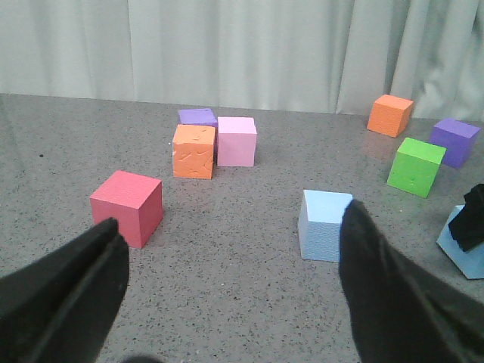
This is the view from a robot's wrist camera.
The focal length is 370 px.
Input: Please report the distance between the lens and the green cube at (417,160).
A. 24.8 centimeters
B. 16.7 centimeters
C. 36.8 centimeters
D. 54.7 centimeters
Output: D
